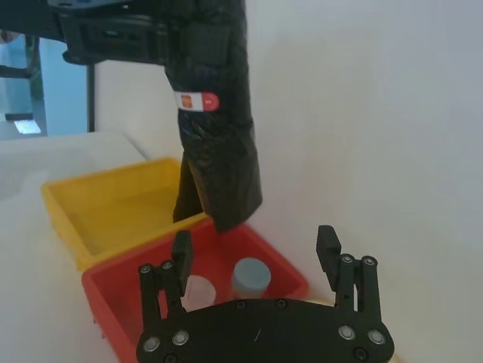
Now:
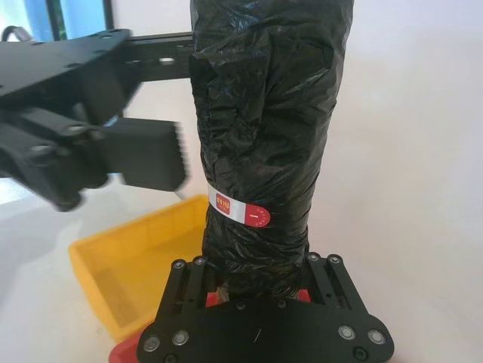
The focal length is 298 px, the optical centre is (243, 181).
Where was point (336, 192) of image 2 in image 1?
[292, 157]
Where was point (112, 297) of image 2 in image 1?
[79, 238]
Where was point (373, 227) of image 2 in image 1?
[318, 187]
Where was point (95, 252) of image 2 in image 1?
[64, 196]
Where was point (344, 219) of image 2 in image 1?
[296, 181]
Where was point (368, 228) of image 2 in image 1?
[314, 188]
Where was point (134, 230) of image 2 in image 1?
[104, 180]
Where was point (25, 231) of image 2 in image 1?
out of view
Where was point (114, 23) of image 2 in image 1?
out of view
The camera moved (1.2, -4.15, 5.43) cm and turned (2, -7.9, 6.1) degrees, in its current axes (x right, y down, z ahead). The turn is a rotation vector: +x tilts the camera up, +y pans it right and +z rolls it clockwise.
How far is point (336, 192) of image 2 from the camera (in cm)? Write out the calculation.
Same point in image 1: (292, 157)
Lens distortion: small
Without the rotation = (292, 157) rotated by (-2, 7.9, -6.1) degrees = (333, 159)
Disparity in y = 159 - 192 = -33 px
Pixels from centre = 159 - 181 = -22 px
Depth = (focal length · move down - pixels from centre · move ahead) / disparity = (298 · (-4.15) - (-22) · 5.43) / (-33) = (-1236.7 - (-119.46)) / (-33) = -1117.24 / (-33) = 33.9 cm
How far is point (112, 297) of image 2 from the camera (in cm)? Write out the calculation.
Same point in image 1: (79, 238)
Lens distortion: small
Without the rotation = (79, 238) rotated by (-2, 7.9, -6.1) degrees = (135, 259)
Disparity in y = 259 - 297 = -38 px
Pixels from centre = 259 - 181 = 78 px
Depth = (focal length · move down - pixels from centre · move ahead) / disparity = (298 · (-4.15) - 78 · 5.43) / (-38) = (-1236.7 - 423.54) / (-38) = -1660.24 / (-38) = 43.7 cm
